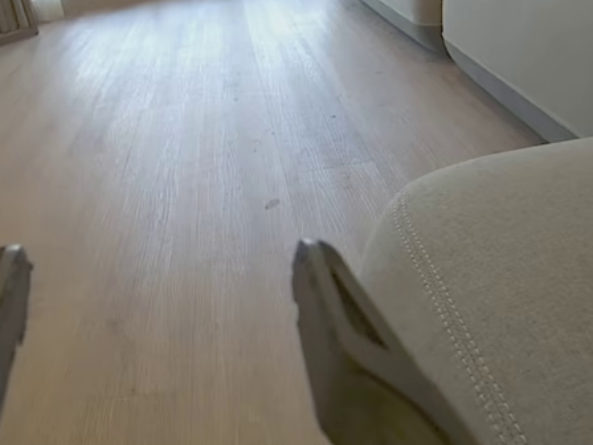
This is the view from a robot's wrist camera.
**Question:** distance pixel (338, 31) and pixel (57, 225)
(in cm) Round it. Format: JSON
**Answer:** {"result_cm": 129}

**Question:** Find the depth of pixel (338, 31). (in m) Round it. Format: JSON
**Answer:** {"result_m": 2.21}

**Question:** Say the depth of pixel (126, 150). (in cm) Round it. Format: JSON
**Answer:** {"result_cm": 158}

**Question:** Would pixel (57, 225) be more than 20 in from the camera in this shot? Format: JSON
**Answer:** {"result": true}

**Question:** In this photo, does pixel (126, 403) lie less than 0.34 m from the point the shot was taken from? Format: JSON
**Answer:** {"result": false}

